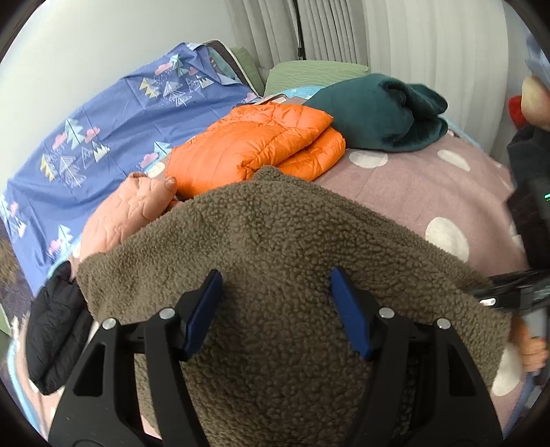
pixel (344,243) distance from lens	13.4 cm
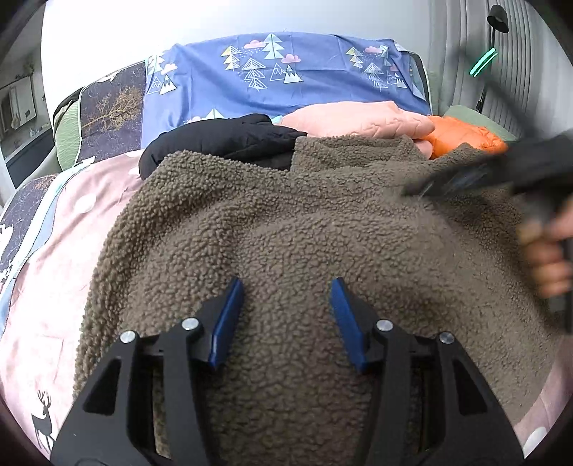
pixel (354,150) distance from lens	27.3 cm
